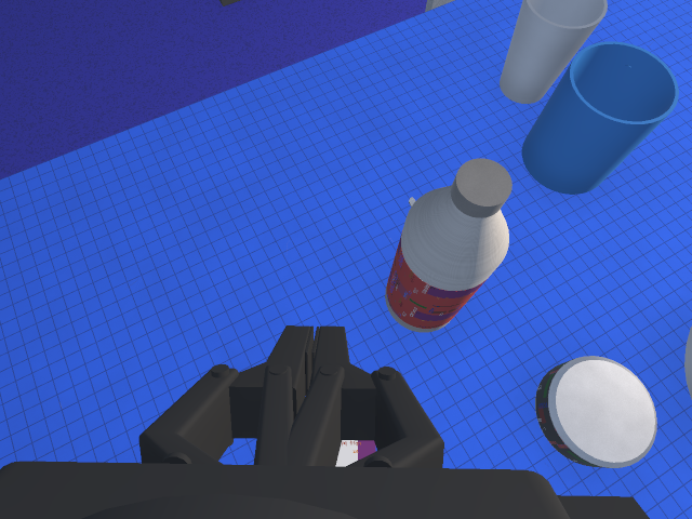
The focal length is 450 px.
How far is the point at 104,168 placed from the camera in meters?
0.477

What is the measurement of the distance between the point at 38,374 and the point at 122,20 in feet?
5.663

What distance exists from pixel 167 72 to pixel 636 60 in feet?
5.113

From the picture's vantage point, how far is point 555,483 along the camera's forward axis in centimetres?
36.9

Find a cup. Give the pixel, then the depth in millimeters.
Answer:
(546, 44), 434 millimeters

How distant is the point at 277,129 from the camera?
49.9cm

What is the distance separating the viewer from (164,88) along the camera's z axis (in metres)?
1.571

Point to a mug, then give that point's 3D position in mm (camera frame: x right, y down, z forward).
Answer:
[588,135], at (211, -108, 396)

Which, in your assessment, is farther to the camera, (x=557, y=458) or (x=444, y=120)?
(x=444, y=120)

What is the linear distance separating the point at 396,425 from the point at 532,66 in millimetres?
469

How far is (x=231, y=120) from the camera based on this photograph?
1.651 feet

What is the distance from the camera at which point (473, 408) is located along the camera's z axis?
39.0 cm

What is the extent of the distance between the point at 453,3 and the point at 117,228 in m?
0.485

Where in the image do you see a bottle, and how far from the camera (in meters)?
(449,247), 0.272 meters

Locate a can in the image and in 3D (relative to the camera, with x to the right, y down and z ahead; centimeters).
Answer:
[596,412], at (19.6, 12.0, 35.7)

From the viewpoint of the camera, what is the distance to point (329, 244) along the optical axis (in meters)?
0.447

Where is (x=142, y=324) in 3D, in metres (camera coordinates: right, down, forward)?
(-0.186, 0.060, 0.414)

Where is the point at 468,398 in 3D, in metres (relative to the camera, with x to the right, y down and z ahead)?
(0.106, 0.120, 0.393)

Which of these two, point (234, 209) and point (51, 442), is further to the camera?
point (234, 209)

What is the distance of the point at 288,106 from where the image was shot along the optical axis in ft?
1.679

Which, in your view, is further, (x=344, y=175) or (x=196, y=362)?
(x=344, y=175)
